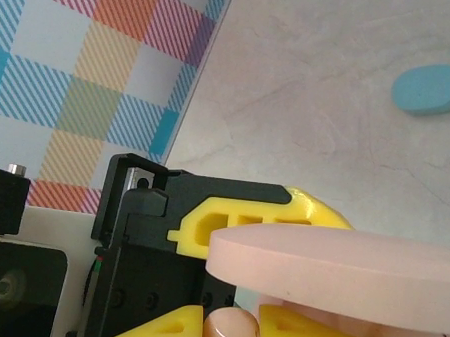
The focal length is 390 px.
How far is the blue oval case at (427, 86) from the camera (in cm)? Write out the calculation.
Real span ≈ 4.3 cm
Opposite edges: (425, 66), (432, 114)
Span in the image = √((432 − 425)² + (114 − 66)²) = 49 px
Depth = focal length × real span ÷ span in the image = 390 × 4.3 ÷ 49 = 34.2 cm
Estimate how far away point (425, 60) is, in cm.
37.6
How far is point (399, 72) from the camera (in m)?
0.393
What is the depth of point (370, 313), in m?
0.070
